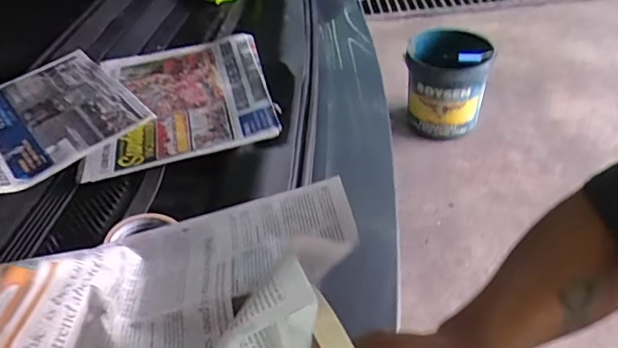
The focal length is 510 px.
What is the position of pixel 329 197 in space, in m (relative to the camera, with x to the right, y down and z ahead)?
(0.022, 0.025, 0.542)

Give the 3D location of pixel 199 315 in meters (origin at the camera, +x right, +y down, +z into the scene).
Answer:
(-0.100, 0.128, 0.461)

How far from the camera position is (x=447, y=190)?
177.0cm

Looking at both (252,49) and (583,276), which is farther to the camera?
(252,49)

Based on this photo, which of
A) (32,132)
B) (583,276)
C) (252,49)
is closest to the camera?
(583,276)

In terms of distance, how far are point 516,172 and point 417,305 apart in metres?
0.75

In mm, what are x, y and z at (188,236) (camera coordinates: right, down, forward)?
(-132, 68, 557)

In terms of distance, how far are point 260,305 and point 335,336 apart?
0.05 meters

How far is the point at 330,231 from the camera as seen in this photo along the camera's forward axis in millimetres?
510

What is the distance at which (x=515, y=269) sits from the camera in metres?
0.45

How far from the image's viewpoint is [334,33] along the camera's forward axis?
149.6cm

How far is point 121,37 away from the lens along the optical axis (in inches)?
41.35

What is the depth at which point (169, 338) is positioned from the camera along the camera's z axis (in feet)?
1.48

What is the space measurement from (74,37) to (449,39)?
131.5 centimetres

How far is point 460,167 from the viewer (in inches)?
73.94

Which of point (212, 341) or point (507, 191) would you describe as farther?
point (507, 191)

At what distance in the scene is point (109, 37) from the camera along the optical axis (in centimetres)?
105.1

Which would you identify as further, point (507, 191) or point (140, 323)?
point (507, 191)

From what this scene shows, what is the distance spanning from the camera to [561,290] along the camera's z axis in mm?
418

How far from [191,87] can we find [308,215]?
380 millimetres

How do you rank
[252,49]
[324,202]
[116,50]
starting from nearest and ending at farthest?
[324,202], [252,49], [116,50]

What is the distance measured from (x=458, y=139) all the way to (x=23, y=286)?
174.4 cm

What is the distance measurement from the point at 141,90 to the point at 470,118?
1.40m
